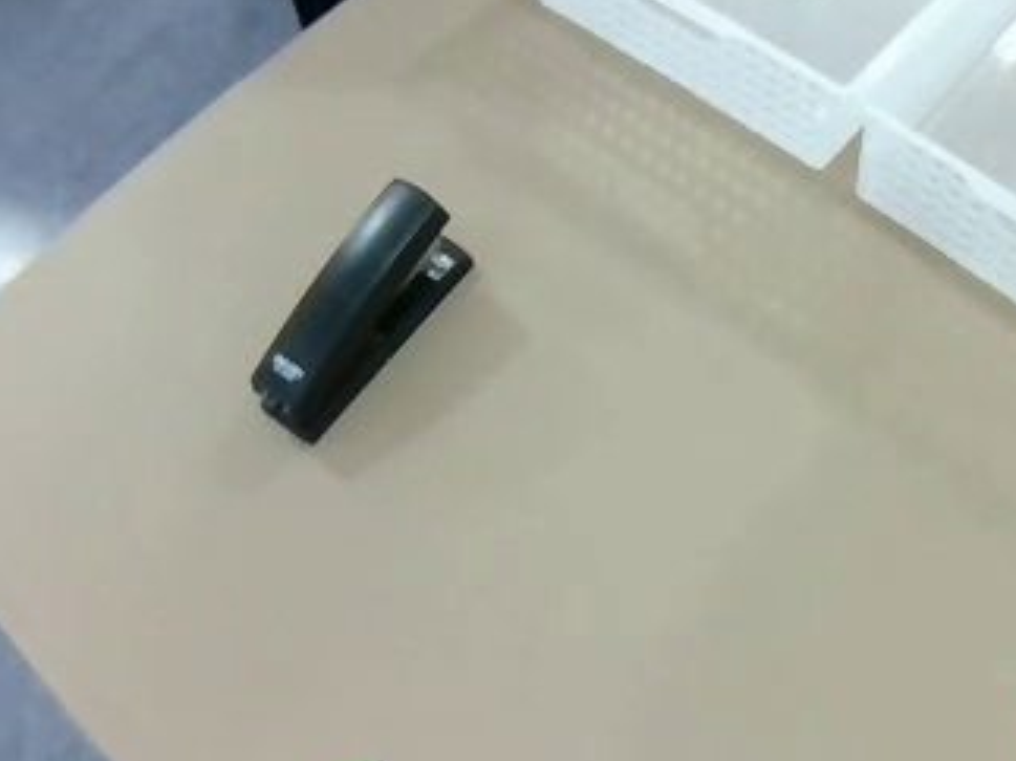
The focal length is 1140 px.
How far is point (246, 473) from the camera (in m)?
0.502
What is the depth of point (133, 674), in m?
0.464
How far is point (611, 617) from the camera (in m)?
0.475
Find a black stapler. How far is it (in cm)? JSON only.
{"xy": [394, 268], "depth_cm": 48.7}
